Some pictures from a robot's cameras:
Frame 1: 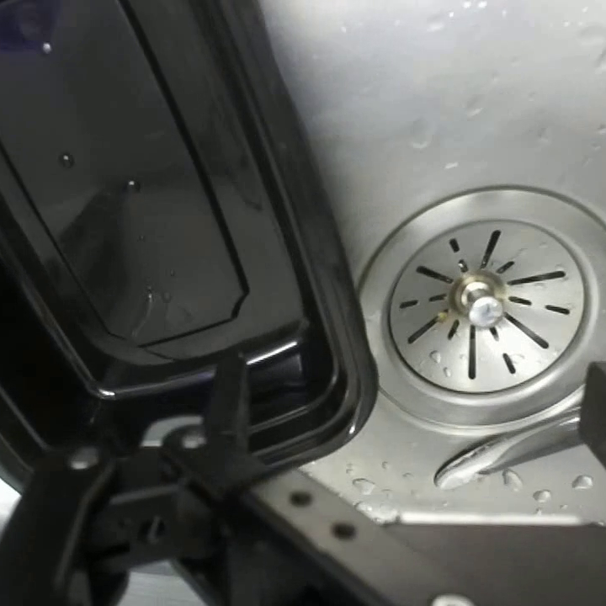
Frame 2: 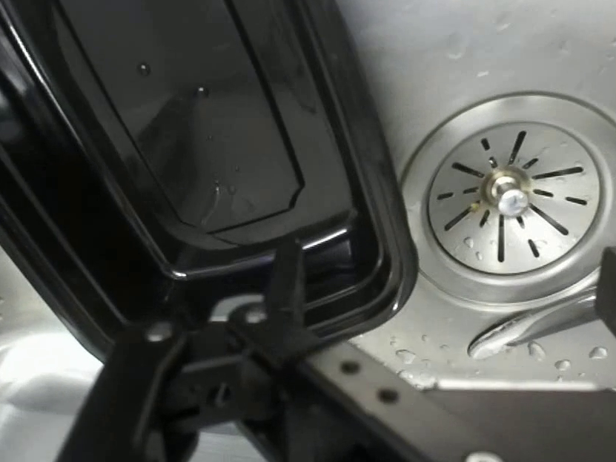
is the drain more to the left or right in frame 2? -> Right
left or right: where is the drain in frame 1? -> Right
